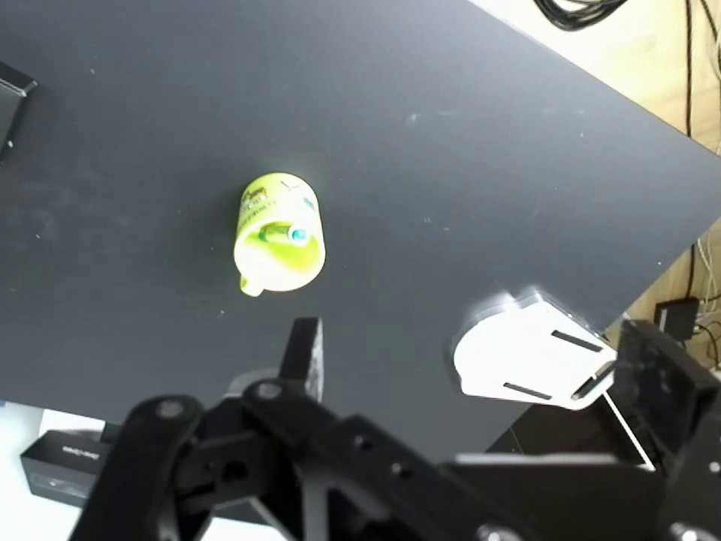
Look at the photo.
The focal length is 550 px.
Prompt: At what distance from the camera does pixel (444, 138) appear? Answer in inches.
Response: 23.3 in

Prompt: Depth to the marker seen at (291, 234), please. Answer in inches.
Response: 20.3 in

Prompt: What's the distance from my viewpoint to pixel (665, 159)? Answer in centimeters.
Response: 64.7 cm

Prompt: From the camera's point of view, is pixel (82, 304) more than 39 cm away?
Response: Yes

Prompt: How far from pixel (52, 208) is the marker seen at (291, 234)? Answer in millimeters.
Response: 270 mm

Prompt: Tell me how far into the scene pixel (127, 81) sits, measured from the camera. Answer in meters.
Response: 0.518 m

